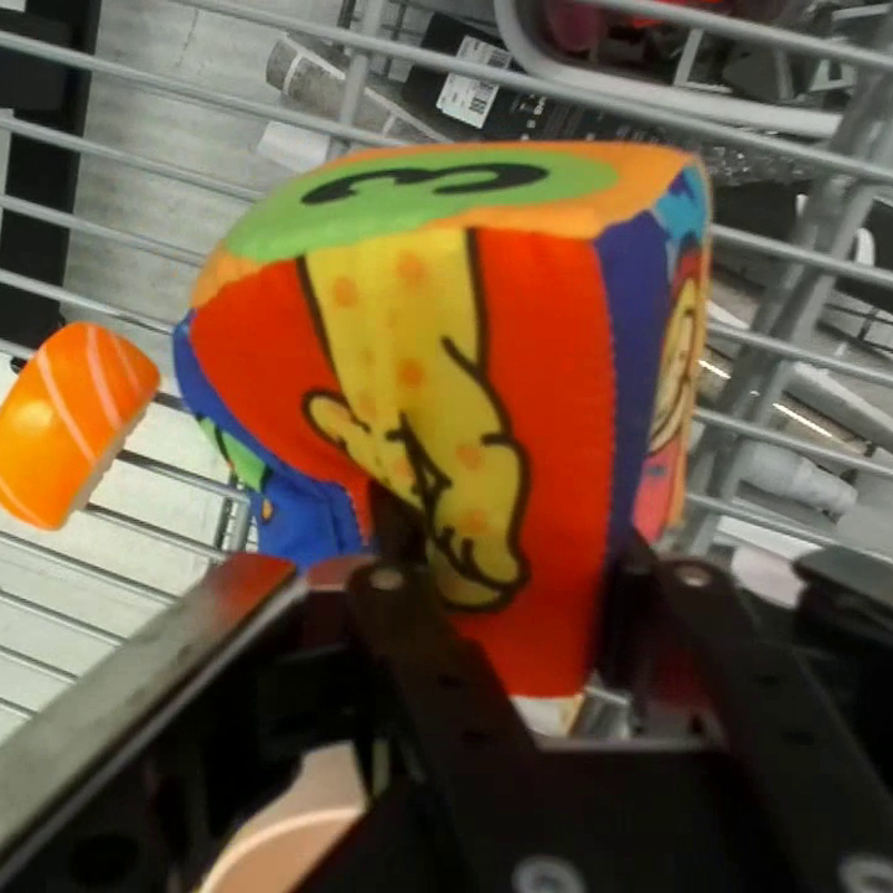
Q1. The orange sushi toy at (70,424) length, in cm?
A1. Estimated 5.5 cm.

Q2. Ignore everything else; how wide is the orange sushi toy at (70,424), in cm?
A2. It measures about 3.1 cm.

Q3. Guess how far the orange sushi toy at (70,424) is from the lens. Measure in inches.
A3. Depth: 8.9 in.

